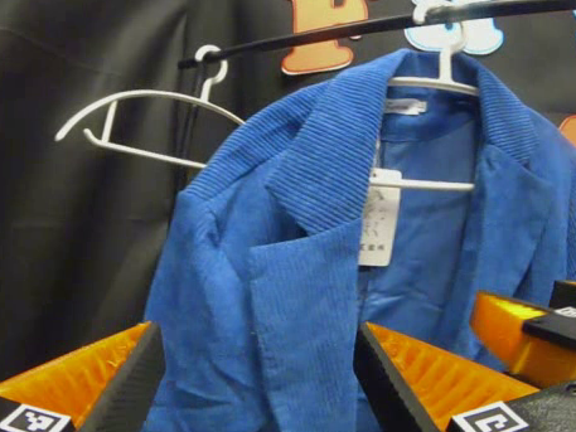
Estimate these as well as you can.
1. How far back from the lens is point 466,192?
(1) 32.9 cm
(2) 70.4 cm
1
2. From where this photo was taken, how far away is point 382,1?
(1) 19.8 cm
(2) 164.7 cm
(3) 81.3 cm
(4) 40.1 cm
3
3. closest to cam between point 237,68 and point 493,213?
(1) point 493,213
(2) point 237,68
1
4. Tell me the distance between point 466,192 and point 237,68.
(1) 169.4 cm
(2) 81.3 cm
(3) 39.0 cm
2
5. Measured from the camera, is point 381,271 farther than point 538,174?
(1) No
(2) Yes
2
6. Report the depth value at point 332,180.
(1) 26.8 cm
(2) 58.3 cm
1
